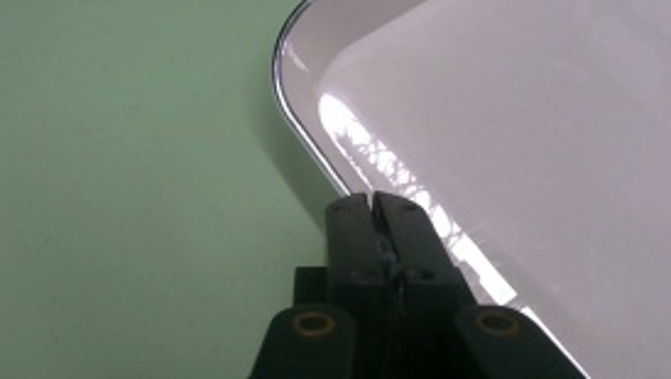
**Question:** Is distance camera to the white square dish at <601, 123> smaller than 7 centimeters? Reply YES or NO.
**Answer:** NO

**Question:** What margin of depth does the spot at pixel <8, 6> have over the spot at pixel <471, 253>?
**Answer:** 4.8 centimeters.

**Question:** Need depth of the spot at pixel <277, 77> from the camera.
**Answer:** Somewhere near 13.1 centimeters.

**Question:** does the spot at pixel <30, 255> sit further than 30 centimeters away from the lens
Reply YES or NO.
**Answer:** NO

**Question:** What's the range from the camera to the spot at pixel <47, 353>?
**Answer:** It's 12.5 centimeters away.

**Question:** In this picture, how far from the camera is the spot at pixel <189, 226>?
**Answer:** About 13.6 centimeters.

